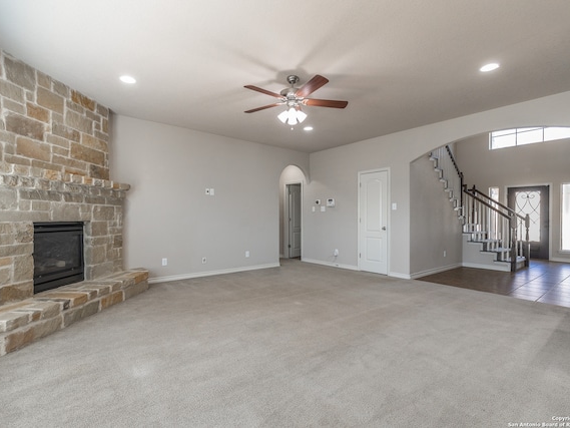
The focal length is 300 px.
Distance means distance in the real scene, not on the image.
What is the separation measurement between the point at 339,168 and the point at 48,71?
538 cm

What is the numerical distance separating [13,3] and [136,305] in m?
3.22

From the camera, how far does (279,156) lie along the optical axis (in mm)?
6930

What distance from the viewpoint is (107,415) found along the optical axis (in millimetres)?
1736

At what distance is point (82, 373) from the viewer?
2187mm

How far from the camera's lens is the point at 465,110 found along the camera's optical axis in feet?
15.1

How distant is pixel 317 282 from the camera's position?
5.30 m

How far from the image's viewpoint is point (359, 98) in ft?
13.4

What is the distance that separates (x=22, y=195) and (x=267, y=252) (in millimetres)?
4483

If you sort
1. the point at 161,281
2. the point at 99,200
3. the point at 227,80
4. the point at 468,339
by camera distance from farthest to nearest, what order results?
1. the point at 161,281
2. the point at 99,200
3. the point at 227,80
4. the point at 468,339

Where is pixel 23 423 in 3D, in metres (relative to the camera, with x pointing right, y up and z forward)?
(-1.49, -1.20, 1.65)

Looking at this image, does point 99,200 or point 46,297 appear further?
point 99,200

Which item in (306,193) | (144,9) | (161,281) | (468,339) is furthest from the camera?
(306,193)

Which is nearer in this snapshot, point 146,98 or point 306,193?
point 146,98

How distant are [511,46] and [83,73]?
4.42 m

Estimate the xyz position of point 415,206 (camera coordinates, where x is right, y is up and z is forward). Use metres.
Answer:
(2.49, 0.14, 5.84)

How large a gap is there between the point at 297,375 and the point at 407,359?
955mm

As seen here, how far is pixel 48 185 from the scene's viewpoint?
3.22 metres

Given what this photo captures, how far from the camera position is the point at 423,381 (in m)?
2.18

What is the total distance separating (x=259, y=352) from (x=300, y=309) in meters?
1.25

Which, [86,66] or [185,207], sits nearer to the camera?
[86,66]

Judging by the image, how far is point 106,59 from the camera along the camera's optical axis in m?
3.02

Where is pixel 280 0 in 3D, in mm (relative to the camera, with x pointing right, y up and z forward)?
(-33, 1583, 2221)
